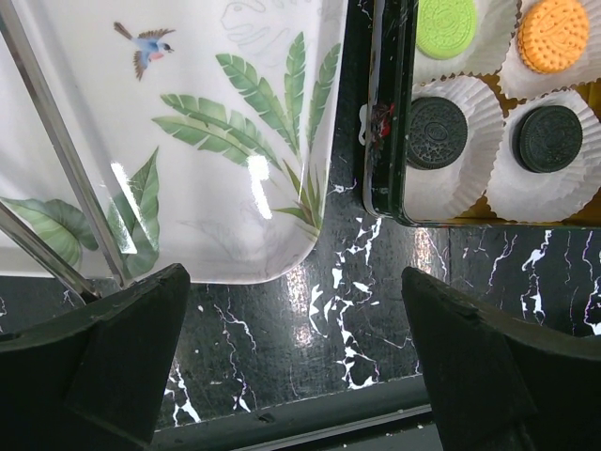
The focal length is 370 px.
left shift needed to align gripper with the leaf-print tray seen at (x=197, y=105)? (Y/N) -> Y.
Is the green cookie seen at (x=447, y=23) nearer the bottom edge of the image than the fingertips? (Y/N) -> N.
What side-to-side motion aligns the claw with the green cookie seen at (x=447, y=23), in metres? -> right: 0.093
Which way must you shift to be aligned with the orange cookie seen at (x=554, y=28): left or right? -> right
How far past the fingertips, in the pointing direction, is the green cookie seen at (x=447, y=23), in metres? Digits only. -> 0.166
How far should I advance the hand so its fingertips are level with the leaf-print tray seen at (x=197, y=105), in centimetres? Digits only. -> 11.1
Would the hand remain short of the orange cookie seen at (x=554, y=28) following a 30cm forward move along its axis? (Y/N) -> N.
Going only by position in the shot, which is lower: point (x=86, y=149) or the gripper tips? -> The gripper tips.
